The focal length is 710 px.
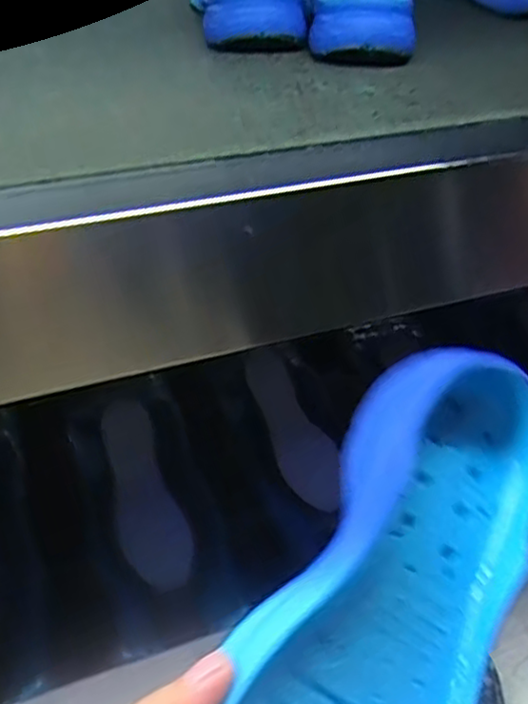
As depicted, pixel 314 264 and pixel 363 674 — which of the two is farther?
pixel 314 264

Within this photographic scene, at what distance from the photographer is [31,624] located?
64.8 cm

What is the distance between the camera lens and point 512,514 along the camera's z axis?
0.28 m

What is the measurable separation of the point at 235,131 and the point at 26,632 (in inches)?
18.90

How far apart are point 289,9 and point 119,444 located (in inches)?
17.00

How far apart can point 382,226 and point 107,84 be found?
40.2 cm

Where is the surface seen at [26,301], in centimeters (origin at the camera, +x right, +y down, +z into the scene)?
(-26.3, -5.5, 81.0)

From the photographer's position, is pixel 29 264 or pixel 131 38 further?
pixel 29 264

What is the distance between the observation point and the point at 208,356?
848mm

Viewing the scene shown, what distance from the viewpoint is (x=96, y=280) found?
0.82 metres

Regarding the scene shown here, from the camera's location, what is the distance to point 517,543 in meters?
0.27

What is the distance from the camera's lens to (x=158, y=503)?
717 millimetres

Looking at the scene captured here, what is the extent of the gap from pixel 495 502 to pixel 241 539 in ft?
1.50

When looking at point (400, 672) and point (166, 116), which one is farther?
point (166, 116)

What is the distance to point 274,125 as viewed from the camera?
434mm

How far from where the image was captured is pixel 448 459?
0.28 meters

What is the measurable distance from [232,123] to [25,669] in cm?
49.1

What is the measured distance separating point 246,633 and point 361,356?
0.76m

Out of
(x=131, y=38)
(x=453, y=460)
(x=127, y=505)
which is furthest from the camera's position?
(x=127, y=505)

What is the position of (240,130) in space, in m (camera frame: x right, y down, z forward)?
(-0.013, -0.128, 0.427)

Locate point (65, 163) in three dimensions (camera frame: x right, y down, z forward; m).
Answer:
(-0.104, -0.099, 0.389)

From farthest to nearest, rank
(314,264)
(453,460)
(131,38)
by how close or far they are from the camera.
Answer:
1. (314,264)
2. (131,38)
3. (453,460)

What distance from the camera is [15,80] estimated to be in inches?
19.45
